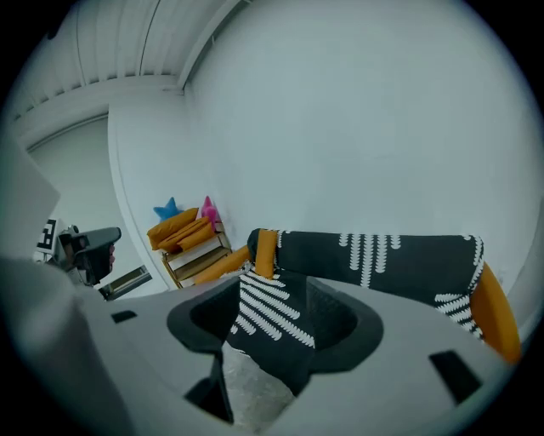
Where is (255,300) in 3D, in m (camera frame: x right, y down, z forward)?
(-0.096, 0.501, 0.682)

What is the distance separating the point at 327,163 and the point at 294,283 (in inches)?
28.53

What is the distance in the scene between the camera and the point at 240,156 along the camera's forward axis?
0.99 metres

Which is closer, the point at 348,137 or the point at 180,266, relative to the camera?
the point at 348,137

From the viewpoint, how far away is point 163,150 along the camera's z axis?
3.527 ft

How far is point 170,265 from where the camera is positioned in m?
1.14

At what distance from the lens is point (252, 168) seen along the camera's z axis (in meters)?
0.95

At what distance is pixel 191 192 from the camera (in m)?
1.32

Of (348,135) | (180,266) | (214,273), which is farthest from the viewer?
(180,266)

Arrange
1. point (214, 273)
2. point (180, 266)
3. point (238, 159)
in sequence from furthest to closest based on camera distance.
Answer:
1. point (180, 266)
2. point (238, 159)
3. point (214, 273)

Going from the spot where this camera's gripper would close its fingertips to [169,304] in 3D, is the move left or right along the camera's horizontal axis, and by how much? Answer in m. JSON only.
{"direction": "left", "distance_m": 0.051}

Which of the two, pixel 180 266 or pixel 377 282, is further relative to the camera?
pixel 180 266

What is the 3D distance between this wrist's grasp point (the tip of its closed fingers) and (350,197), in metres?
0.64

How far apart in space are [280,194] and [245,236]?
0.73 m

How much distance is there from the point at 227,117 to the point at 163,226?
1081 mm

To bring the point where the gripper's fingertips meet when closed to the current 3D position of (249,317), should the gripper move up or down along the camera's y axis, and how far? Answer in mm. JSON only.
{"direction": "down", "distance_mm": 477}

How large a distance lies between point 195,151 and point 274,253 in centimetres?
146.3

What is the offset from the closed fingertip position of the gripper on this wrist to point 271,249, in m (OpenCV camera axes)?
(0.007, 0.180, 0.780)

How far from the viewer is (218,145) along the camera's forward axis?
1133 mm

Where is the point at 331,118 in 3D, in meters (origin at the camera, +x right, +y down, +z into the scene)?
(0.287, -0.463, 0.493)

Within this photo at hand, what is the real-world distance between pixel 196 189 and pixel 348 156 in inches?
58.81

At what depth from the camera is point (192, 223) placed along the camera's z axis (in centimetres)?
110.7

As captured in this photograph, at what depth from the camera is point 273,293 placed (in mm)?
707

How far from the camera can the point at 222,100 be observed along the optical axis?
0.88 metres

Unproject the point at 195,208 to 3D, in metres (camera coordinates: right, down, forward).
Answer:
(-0.753, -0.077, 1.169)

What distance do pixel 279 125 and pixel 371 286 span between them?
102.9 centimetres

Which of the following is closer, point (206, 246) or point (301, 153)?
point (301, 153)
